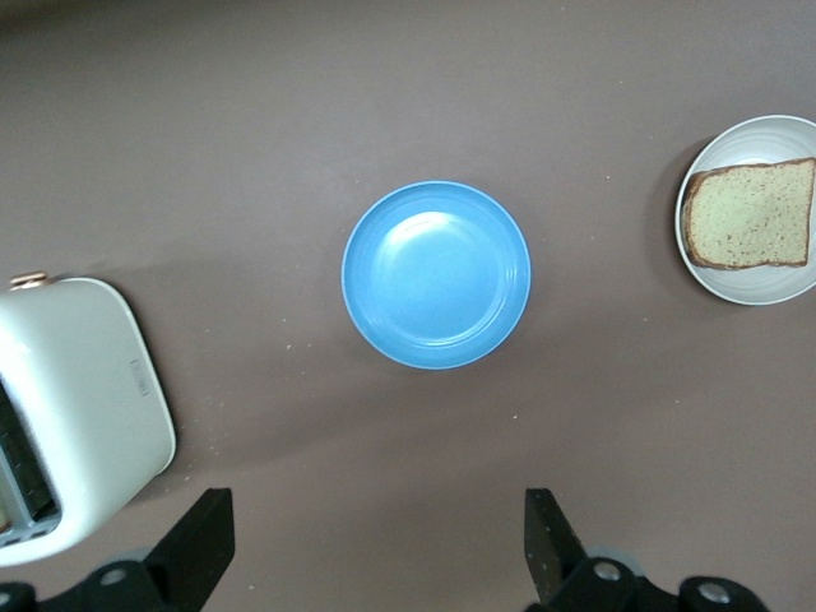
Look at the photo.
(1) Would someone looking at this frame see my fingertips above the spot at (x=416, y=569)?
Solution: yes
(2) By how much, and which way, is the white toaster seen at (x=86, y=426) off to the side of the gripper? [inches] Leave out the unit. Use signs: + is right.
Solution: -10.5
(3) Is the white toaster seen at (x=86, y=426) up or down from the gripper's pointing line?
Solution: down
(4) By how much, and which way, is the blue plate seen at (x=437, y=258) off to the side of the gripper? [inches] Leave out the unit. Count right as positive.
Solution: +1.5
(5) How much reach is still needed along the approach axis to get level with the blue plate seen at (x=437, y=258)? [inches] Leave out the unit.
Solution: 14.8
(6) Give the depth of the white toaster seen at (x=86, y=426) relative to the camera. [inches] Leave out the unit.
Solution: 16.3
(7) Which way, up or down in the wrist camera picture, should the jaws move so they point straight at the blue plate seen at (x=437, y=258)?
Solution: up
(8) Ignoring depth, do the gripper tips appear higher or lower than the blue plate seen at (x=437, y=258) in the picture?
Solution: lower
